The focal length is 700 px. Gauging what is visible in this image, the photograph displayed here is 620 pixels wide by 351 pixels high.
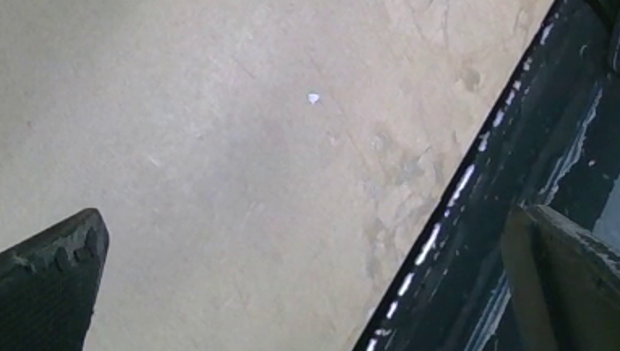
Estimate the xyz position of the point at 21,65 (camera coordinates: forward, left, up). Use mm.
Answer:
(259, 105, 41)

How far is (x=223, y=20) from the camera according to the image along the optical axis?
30.3 cm

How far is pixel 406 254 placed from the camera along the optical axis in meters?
0.369

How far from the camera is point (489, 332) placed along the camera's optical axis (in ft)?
1.298

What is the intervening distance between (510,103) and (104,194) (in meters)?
0.241

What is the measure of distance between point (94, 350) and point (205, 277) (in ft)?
0.168

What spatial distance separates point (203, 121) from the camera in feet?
0.988

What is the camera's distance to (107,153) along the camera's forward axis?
0.279 meters

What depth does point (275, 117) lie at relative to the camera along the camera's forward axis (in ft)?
1.051

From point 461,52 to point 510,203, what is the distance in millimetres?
94

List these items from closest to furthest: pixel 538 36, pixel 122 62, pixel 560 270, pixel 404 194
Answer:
1. pixel 560 270
2. pixel 122 62
3. pixel 404 194
4. pixel 538 36

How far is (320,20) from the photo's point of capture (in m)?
0.331

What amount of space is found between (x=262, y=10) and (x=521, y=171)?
0.628ft

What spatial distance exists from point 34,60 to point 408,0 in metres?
0.190

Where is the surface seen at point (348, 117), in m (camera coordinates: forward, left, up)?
(0.343, -0.019, 0.029)

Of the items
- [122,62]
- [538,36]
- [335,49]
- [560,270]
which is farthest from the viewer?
[538,36]

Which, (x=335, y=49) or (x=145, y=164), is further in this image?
(x=335, y=49)

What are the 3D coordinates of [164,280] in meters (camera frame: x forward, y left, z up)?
(0.296, 0.059, -0.042)

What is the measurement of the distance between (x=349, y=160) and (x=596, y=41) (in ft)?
0.702

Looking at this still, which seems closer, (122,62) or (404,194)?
(122,62)

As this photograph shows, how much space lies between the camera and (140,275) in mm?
290

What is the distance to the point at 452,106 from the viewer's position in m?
0.382

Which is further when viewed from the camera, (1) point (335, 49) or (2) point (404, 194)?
(2) point (404, 194)
